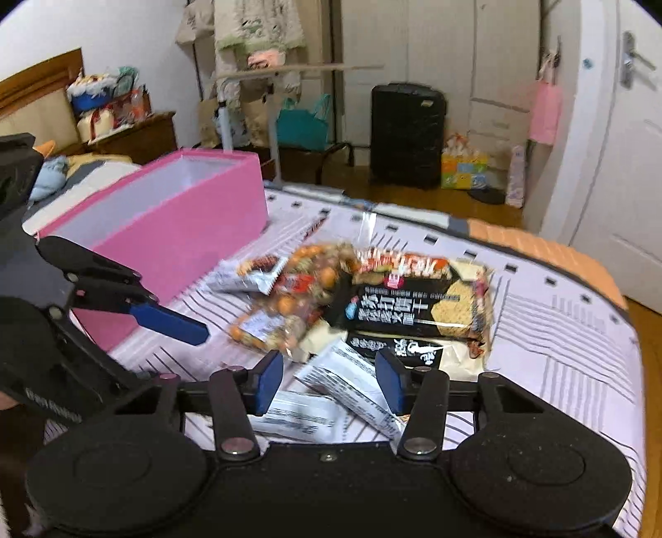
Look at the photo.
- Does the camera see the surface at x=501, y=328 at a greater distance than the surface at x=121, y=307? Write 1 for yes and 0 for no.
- 1
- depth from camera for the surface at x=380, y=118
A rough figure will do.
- 51 inches.
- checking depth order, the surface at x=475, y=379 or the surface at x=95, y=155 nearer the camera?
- The surface at x=475, y=379.
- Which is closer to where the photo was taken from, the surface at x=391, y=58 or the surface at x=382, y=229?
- The surface at x=382, y=229.
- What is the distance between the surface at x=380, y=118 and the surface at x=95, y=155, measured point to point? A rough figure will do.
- 52 inches.
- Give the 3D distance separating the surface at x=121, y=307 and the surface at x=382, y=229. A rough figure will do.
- 13 inches.
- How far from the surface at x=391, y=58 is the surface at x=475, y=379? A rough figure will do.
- 64 inches.
